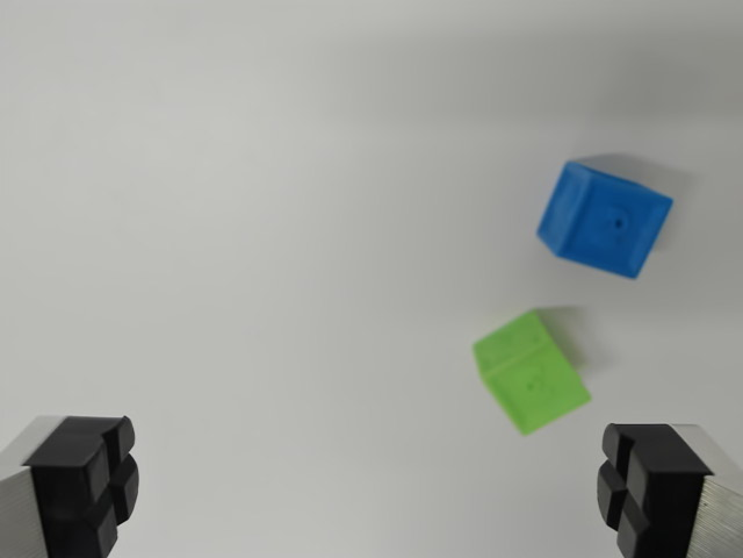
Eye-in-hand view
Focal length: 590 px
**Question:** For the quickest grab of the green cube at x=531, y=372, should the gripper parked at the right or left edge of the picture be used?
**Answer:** right

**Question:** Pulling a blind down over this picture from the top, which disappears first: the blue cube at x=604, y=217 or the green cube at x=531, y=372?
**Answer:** the blue cube

